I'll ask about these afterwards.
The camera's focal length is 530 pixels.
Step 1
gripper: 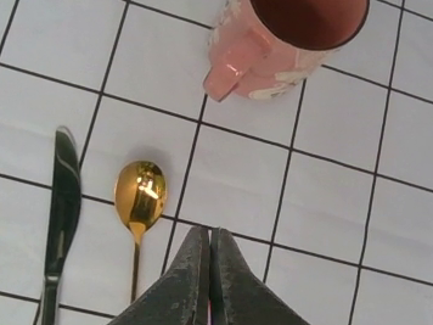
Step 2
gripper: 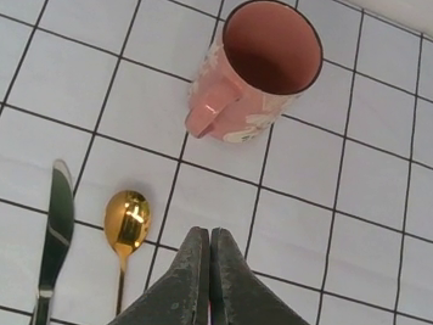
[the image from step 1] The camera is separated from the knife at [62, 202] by 16 inches.
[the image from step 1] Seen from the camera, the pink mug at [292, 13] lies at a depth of 16 inches.
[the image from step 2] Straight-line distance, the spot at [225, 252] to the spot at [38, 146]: 15 inches.
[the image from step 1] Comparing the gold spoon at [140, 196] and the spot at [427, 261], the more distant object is the spot at [427, 261].
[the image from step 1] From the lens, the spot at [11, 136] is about 16 inches away.
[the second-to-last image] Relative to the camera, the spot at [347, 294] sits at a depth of 17 inches.
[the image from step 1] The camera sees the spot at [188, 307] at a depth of 3 inches.
